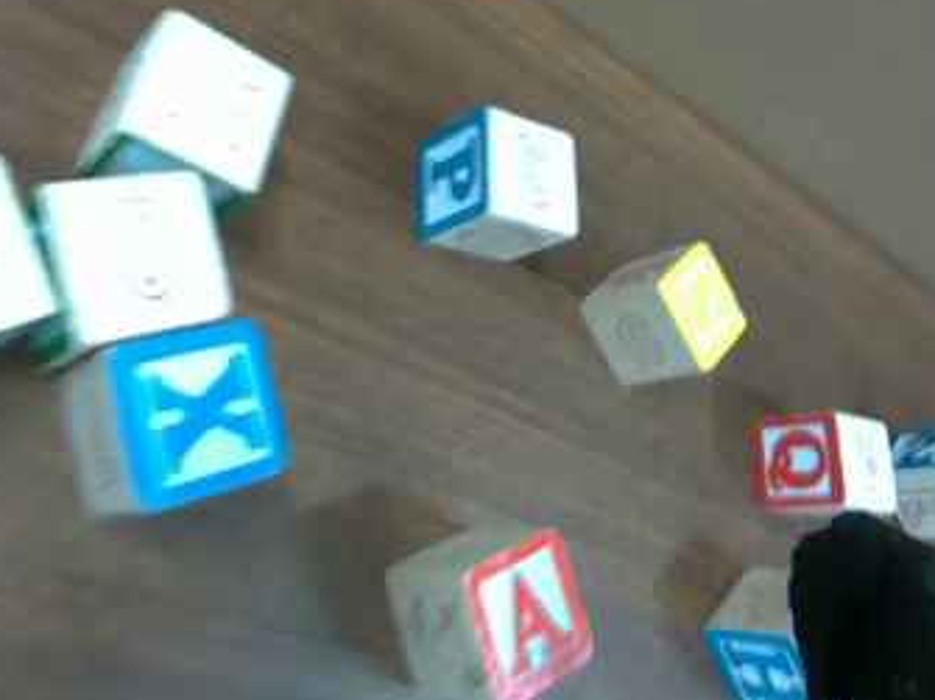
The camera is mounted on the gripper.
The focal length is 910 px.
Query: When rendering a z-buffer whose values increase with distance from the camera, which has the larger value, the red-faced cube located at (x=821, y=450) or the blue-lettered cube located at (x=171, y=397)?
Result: The red-faced cube.
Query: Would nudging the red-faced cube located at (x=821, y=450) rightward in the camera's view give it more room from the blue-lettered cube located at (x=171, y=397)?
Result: Yes.
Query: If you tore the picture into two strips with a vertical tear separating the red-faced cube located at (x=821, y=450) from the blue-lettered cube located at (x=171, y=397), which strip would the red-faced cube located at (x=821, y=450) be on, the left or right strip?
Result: Right.
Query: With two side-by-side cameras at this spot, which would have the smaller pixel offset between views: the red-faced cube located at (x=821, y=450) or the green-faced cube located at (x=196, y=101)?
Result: The red-faced cube.
